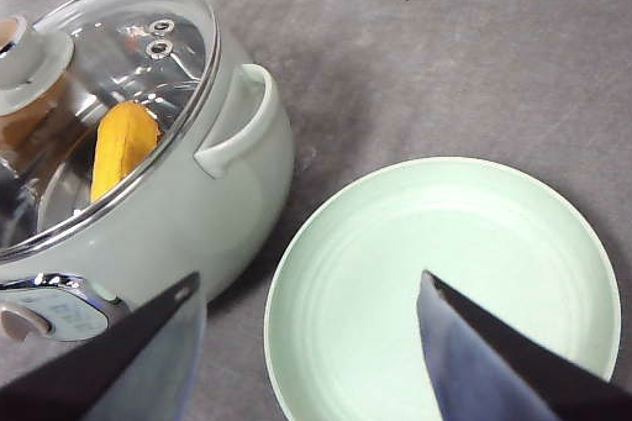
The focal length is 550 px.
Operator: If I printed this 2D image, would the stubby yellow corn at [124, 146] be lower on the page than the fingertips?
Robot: no
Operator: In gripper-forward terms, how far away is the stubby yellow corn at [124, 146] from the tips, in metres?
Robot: 0.275 metres
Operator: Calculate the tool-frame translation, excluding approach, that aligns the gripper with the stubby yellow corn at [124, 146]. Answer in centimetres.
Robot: left: 13.7 centimetres; down: 5.3 centimetres
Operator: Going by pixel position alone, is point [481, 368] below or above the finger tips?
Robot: below
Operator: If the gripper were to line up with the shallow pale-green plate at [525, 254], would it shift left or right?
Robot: right
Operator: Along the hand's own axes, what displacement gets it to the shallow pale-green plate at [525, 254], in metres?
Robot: right: 0.126 metres; down: 0.089 metres; forward: 0.176 metres
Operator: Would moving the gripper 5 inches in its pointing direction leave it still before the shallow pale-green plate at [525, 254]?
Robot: yes
